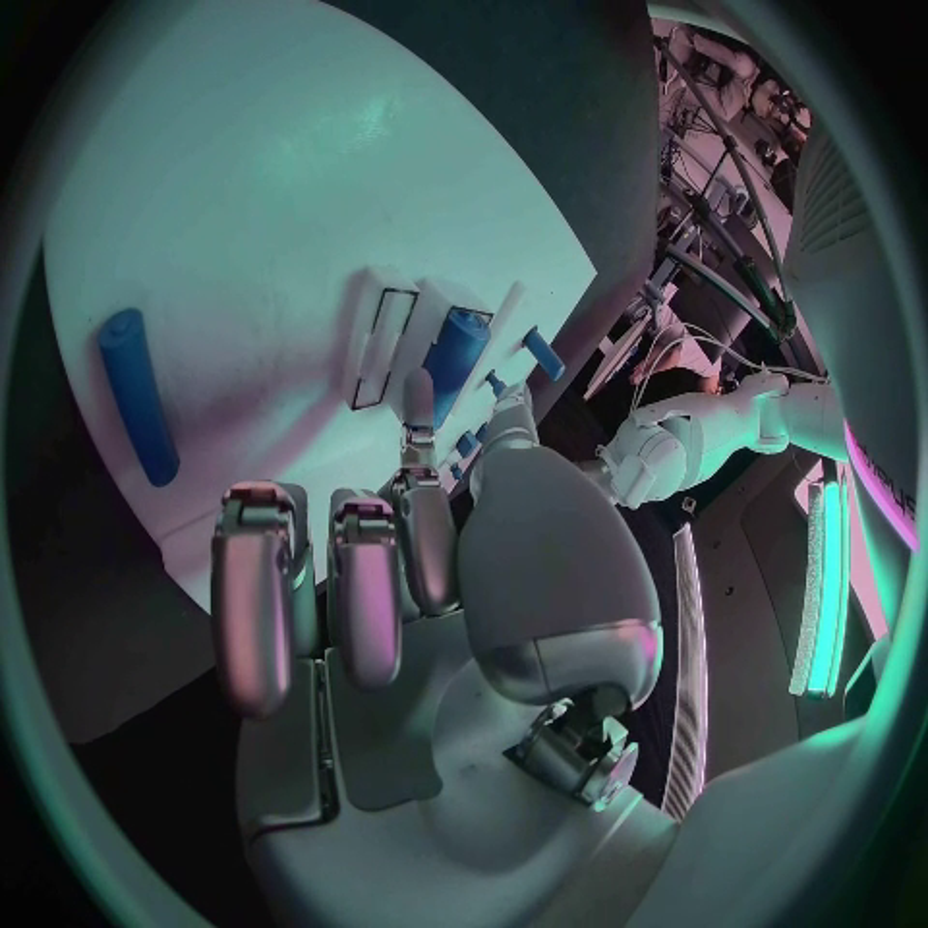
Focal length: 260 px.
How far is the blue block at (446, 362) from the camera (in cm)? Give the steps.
True size ≈ 2.4 cm
Opposite edges: (428, 353), (471, 374)
Size in pixels = sqrt((471 - 428)^2 + (374 - 353)^2) = 48 px
Depth = focal length * true size / size in pixels = 260 * 2.4 / 48 = 13.0 cm
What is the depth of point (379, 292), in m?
0.09
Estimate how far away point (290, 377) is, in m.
0.10
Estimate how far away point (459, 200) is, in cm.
9.1
